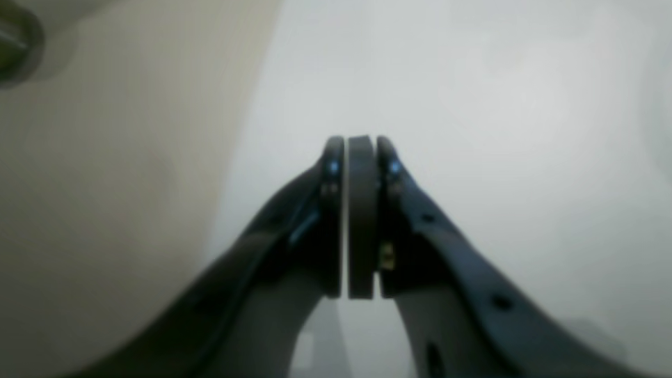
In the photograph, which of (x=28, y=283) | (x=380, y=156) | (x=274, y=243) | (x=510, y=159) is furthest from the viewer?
(x=28, y=283)

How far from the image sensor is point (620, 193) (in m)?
0.178

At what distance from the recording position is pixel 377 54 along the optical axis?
0.213 m

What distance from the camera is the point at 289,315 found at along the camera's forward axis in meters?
0.087

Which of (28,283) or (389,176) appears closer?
(389,176)

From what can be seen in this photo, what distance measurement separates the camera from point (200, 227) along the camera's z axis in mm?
227

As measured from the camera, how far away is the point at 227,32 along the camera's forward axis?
234mm

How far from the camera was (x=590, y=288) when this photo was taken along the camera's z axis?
0.581 ft

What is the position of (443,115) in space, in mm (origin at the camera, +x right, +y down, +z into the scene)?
(59, -40, 202)

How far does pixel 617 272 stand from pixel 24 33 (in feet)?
1.254

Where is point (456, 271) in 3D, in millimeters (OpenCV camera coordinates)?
(22, 15, 68)

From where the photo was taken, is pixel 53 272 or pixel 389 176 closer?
pixel 389 176

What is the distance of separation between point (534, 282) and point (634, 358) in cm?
5.4

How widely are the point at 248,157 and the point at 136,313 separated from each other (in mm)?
113

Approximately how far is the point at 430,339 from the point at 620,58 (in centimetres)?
19.3

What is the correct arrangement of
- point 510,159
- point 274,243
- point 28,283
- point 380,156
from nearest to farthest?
point 274,243, point 380,156, point 510,159, point 28,283

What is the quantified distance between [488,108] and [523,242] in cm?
7.2

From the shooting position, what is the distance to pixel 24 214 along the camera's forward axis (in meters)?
0.255

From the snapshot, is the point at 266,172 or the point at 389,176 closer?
the point at 389,176

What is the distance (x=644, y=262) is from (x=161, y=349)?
20.9cm

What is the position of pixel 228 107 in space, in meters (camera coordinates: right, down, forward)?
(-0.064, -0.049, 0.230)

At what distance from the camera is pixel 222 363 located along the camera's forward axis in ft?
0.188

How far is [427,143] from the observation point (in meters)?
0.202
